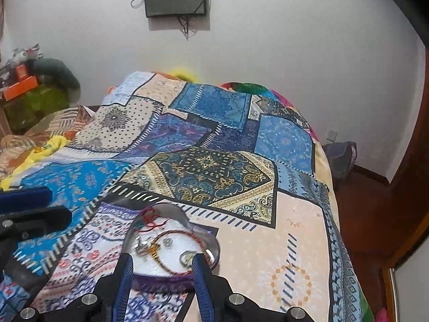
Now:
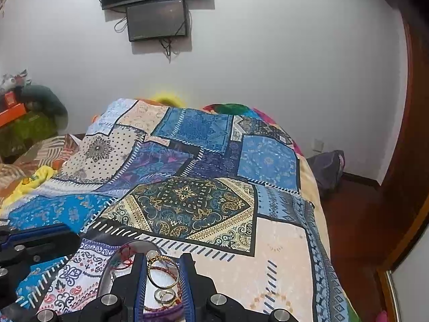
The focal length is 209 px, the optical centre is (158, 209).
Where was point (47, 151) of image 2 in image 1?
[59, 122]
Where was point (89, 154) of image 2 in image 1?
[105, 123]
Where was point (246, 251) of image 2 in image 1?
[267, 223]
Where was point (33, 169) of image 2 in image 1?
[45, 140]
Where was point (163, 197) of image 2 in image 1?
[185, 164]
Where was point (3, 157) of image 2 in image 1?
[13, 130]
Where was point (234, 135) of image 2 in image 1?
[251, 114]
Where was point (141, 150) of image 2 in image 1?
[158, 122]
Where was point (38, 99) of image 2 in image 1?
[50, 72]
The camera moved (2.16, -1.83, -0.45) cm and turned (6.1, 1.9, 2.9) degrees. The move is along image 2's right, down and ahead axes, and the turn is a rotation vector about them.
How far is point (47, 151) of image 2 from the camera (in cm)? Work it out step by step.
In image 1: (59, 122)
Lens distortion: too large to triangulate
Depth ≈ 102.3 cm
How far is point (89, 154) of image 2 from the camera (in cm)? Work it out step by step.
In image 1: (105, 123)
Lens distortion: too large to triangulate
Depth ≈ 61.7 cm
